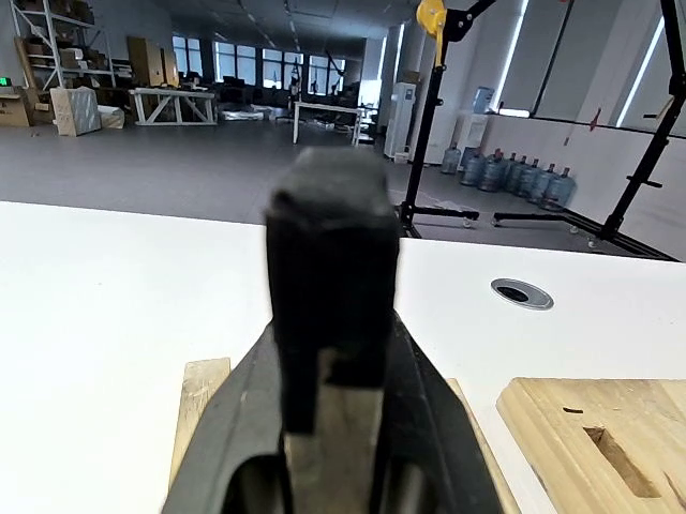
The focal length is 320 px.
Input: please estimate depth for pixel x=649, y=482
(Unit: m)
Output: Pixel x=649, y=482 sits about 0.140m away.
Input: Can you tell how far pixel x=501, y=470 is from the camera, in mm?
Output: I'd estimate 164mm.
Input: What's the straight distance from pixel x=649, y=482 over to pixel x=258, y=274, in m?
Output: Looks like 0.291m.
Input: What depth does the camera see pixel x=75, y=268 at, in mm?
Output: Depth: 284mm.
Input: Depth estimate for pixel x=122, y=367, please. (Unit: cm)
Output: The depth is 19.8cm.
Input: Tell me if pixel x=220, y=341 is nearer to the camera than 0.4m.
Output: yes
